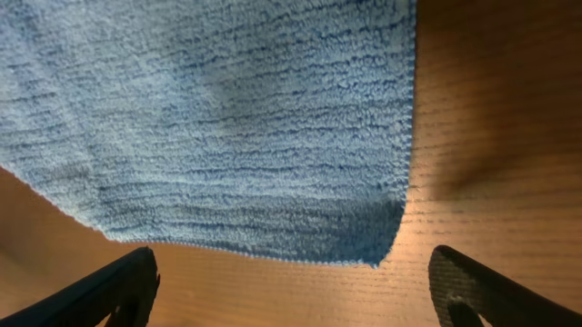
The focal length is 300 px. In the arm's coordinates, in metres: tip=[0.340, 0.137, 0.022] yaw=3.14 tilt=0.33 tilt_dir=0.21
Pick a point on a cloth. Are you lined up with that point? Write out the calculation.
Cloth: pixel (206, 114)
Going straight down, the gripper lands at: (315, 206)
Error right in the picture ≈ -0.048 m
Error up in the picture ≈ 0.035 m
Picture right, in the arm's axes = (cos(yaw), sin(yaw)) = (cos(3.14), sin(3.14)) = (-1.000, 0.002)
Picture up, in the arm's axes = (-sin(yaw), cos(yaw)) = (-0.002, -1.000)
Move = error right × picture right + error up × picture up = -0.048 × (-1.000, 0.002) + 0.035 × (-0.002, -1.000) = (0.048, -0.035) m
Goal = tip + move = (0.340, 0.137) + (0.048, -0.035) = (0.388, 0.102) m
Distance to move = √(0.048² + (-0.035)²) = 0.059 m
Lined up (within 0.02 m)? 0.059 ≥ 0.02, so no
